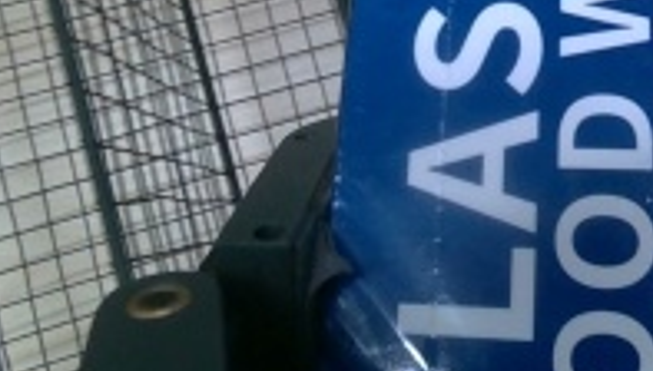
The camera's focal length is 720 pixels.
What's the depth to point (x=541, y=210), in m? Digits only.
0.08
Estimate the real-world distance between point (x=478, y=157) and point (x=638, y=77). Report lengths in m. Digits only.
0.02
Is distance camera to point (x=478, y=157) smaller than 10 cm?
yes
